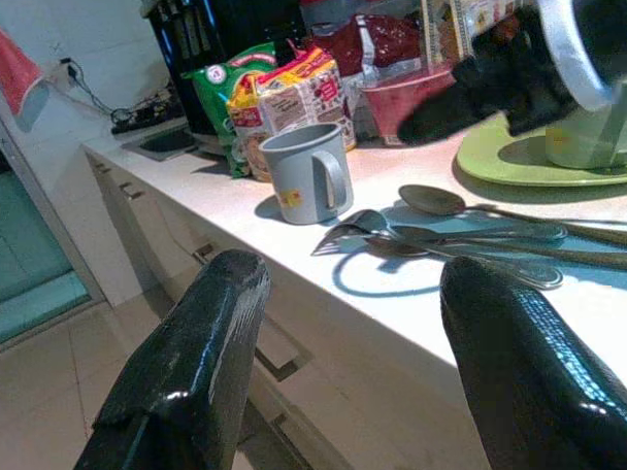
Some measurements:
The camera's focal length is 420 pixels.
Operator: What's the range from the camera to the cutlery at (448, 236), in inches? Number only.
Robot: 12.3
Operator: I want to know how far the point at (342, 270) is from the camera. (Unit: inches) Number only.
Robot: 12.7
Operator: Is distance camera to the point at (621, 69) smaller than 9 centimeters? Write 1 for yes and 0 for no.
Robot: 0
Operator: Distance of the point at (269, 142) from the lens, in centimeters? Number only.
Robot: 42.6
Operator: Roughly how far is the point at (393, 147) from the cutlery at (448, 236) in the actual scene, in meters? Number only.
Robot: 0.273
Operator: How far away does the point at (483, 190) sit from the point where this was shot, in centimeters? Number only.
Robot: 37.4
